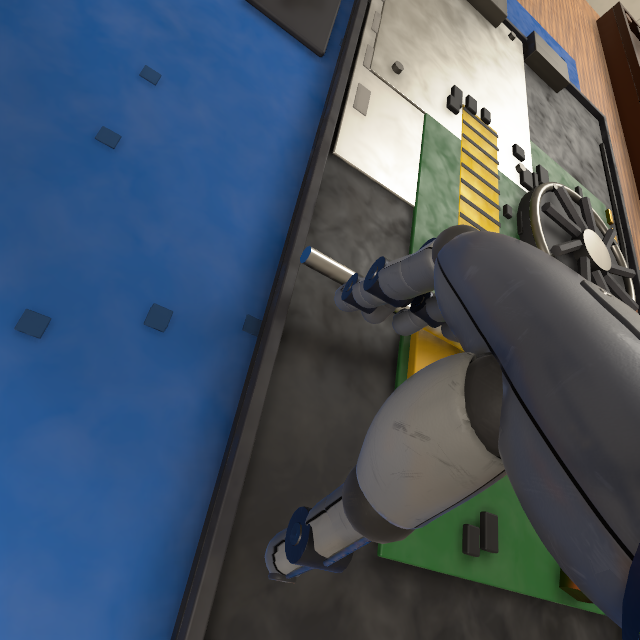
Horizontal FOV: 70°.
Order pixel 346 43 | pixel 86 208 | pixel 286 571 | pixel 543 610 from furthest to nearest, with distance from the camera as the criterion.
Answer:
pixel 346 43 → pixel 543 610 → pixel 86 208 → pixel 286 571

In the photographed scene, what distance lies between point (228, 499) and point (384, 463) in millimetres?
224

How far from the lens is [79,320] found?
12.32 inches

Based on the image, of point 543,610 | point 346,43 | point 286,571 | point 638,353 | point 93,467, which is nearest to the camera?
point 638,353

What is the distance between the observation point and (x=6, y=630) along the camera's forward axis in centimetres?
24.0

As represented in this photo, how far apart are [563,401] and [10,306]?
1.068 ft

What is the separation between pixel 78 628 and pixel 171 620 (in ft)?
0.172

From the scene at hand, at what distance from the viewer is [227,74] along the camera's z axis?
47.5 cm

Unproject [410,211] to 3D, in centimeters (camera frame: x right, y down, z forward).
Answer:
(10.9, -13.1, 54.6)

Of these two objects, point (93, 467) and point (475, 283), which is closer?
point (475, 283)

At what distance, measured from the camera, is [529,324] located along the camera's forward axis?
92mm

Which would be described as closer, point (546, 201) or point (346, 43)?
point (346, 43)

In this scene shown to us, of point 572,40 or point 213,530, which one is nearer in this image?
point 213,530

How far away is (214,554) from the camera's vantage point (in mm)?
283

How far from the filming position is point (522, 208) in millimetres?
672

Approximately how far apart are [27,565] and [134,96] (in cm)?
36.8

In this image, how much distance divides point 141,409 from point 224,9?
0.456 metres

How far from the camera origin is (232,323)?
0.376 metres

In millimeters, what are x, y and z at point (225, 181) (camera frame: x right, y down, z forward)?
(-89, -130, 424)

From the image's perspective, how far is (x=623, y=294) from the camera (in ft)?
2.257

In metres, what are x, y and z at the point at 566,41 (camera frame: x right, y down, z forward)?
(0.690, -0.780, 1.267)

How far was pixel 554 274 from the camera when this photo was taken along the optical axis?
104 millimetres

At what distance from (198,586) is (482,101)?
0.785 metres
